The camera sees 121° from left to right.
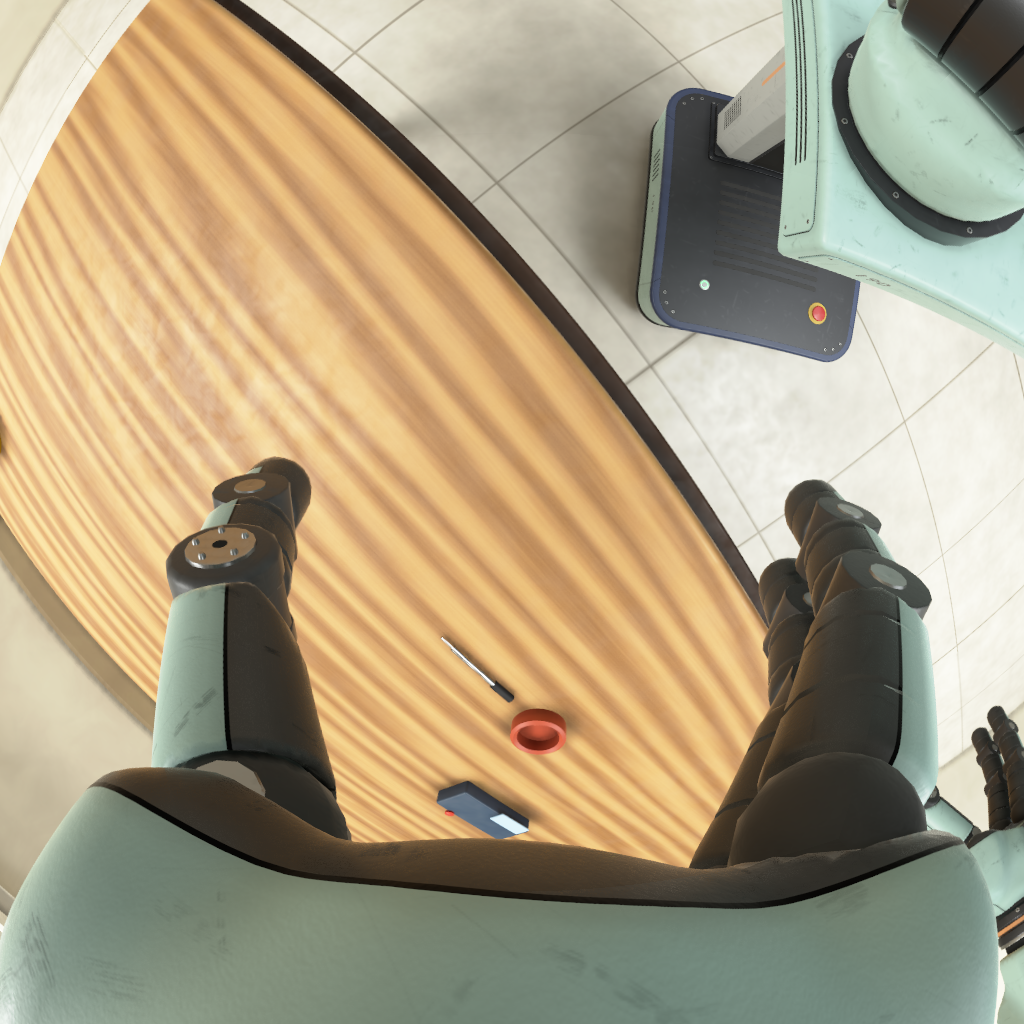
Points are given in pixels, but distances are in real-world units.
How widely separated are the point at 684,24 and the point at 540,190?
675 millimetres

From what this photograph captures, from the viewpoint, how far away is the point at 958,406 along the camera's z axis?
107.5 centimetres

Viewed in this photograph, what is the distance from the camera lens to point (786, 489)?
1.266 m

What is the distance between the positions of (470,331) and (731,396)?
3.253 feet

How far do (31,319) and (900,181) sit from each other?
1.011 m

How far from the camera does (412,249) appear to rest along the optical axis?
39.0cm

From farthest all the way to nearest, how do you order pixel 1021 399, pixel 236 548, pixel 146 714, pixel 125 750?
pixel 146 714 > pixel 125 750 > pixel 1021 399 > pixel 236 548

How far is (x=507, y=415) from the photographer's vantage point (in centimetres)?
45.0

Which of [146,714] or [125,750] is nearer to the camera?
[125,750]

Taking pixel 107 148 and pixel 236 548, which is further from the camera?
pixel 107 148

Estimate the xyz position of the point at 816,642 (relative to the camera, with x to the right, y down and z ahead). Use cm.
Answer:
(5.2, 2.2, 7.0)

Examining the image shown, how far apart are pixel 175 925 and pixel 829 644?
88 mm

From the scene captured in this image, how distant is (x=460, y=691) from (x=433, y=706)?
0.054m

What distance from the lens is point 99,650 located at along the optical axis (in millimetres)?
1923

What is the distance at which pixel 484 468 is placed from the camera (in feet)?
1.557

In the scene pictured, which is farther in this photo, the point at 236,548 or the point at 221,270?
the point at 221,270

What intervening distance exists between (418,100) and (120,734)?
121.56 inches

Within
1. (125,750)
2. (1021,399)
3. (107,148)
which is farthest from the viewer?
(125,750)

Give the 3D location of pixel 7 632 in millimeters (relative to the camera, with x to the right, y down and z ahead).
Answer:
(-2683, 641, 1499)

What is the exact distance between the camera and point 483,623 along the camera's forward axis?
55.5 cm

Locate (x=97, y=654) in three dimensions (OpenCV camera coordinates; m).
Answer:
(-2.295, 0.789, 1.900)

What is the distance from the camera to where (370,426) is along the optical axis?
46.6cm

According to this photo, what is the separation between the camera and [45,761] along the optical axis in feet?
4.437
